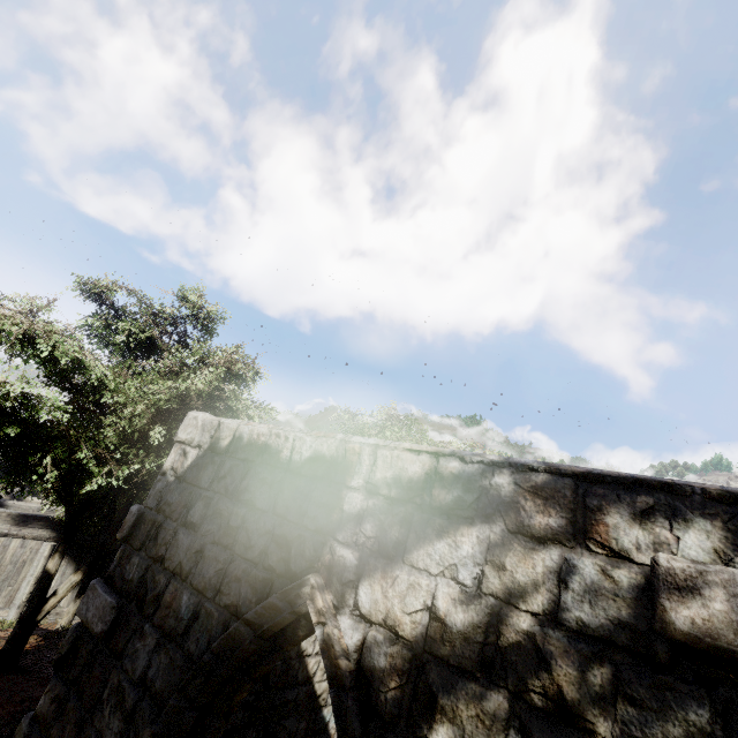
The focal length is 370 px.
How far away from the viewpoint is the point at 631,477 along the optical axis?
222cm

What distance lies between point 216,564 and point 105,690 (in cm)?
150

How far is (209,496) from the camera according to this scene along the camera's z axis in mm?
4035

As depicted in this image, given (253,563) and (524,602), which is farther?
(253,563)

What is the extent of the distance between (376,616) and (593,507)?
5.25 feet

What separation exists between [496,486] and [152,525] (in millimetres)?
3934

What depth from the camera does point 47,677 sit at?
7.34 metres

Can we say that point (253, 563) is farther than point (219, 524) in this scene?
No

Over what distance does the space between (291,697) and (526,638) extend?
6.01 meters

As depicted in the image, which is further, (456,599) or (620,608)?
(456,599)

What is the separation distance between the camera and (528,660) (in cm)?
204

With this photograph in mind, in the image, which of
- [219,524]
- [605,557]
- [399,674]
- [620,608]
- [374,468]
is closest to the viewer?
[620,608]

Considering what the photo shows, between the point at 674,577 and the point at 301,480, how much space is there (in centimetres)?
272

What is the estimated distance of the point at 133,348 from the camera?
889cm

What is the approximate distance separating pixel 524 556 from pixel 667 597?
690mm

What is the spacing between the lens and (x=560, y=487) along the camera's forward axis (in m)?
2.37

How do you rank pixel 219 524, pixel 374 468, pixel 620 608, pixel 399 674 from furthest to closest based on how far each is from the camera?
pixel 219 524 > pixel 374 468 > pixel 399 674 > pixel 620 608

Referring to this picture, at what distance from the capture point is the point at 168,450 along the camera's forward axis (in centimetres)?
804

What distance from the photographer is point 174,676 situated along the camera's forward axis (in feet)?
10.3

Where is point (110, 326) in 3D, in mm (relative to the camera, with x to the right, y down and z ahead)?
(-6468, -1052, 9219)

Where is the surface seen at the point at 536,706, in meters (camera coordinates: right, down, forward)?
(0.88, 1.76, 1.93)

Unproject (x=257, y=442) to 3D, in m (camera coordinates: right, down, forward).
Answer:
(-1.23, 0.81, 4.08)

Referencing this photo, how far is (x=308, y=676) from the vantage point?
643 centimetres
